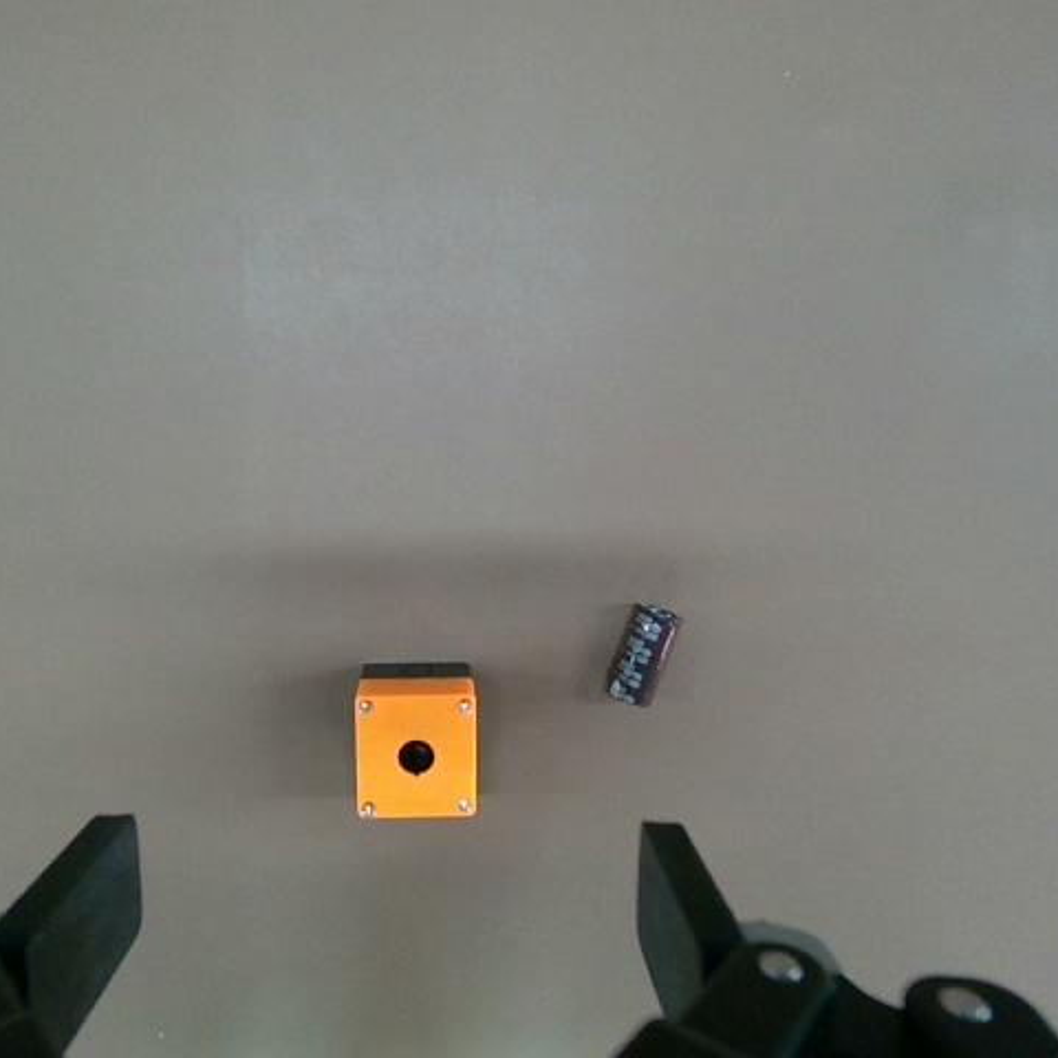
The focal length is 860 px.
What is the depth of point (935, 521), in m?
0.56
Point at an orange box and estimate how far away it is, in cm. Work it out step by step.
Position in the image: (415, 710)
Endpoints: (416, 664), (416, 816)
Apparent span = 816 - 664 = 152 px
Physical span ≈ 9.3 cm
Distance = focal length × physical span / apparent span = 860 × 9.3 / 152 = 52.6 cm
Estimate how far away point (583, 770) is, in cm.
58.4
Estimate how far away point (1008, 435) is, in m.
0.55
